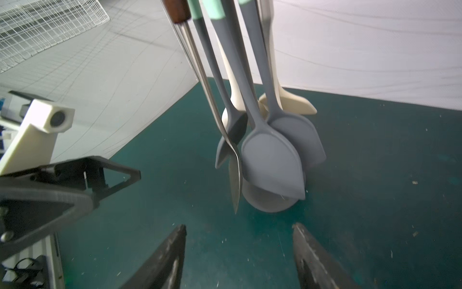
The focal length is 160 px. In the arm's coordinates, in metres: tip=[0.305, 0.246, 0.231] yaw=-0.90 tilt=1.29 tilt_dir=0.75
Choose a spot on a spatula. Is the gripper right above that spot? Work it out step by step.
Spatula: pixel (272, 162)
Going straight down, the gripper lands: below the picture
Offset right in the picture ≈ 0.027 m
Offset up in the picture ≈ 0.109 m
Picture right, in the arm's axes = (cos(yaw), sin(yaw)) = (cos(-0.90), sin(-0.90)) = (0.622, -0.783)
Picture up, in the arm's axes = (-sin(yaw), cos(yaw)) = (0.783, 0.622)
Move = offset right × picture right + offset up × picture up = 0.027 × (0.622, -0.783) + 0.109 × (0.783, 0.622) = (0.102, 0.047) m
New position = tip + move = (0.305, 0.246) + (0.102, 0.047) = (0.407, 0.293) m
Length of the move = √(0.102² + 0.047²) = 0.112 m
Lined up (within 0.02 m)? 0.112 ≥ 0.02, so no
